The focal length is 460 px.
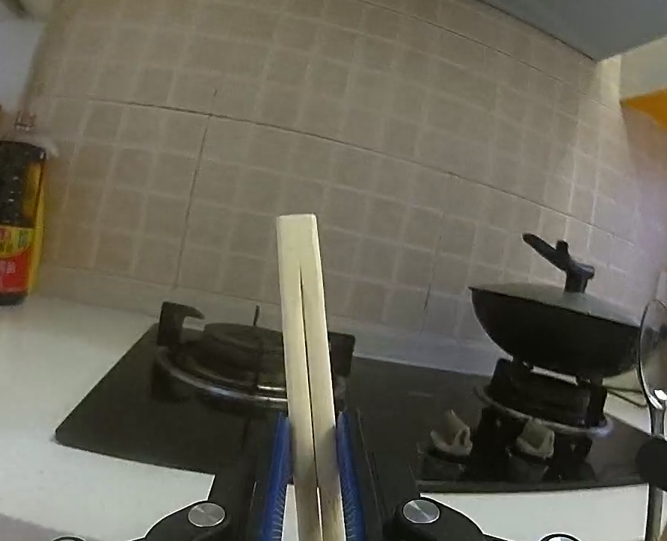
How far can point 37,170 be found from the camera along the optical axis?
59.3cm

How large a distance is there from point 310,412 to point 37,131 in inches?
32.13

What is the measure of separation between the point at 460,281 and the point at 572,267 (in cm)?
30.1

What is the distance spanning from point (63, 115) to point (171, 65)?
0.695 feet

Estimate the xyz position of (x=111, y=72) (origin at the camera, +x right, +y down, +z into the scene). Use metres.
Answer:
(-0.388, -0.363, 0.697)

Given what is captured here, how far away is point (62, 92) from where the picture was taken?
0.68 m

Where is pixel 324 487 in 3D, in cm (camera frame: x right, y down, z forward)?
(-0.2, 5.6, 10.9)

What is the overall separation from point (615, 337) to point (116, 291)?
29.72 inches

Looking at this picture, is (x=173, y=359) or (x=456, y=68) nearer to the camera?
(x=173, y=359)

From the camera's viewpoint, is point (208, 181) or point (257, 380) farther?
point (208, 181)

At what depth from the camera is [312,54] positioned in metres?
0.77

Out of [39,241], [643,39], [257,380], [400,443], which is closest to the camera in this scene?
[400,443]

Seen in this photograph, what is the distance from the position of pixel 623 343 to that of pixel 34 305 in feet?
2.71

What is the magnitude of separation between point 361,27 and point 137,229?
55.0 cm

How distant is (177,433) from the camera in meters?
0.31

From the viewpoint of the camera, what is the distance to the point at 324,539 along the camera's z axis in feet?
0.34

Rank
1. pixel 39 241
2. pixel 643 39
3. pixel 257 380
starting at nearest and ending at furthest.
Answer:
pixel 257 380
pixel 39 241
pixel 643 39

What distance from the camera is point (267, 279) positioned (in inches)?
30.71

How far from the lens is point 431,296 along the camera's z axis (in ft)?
2.77

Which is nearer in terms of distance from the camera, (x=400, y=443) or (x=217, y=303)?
(x=400, y=443)

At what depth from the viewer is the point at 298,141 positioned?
2.548ft

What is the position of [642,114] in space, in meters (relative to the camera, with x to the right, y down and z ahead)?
(0.786, -0.415, 0.933)

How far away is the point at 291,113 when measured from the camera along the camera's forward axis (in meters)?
0.77
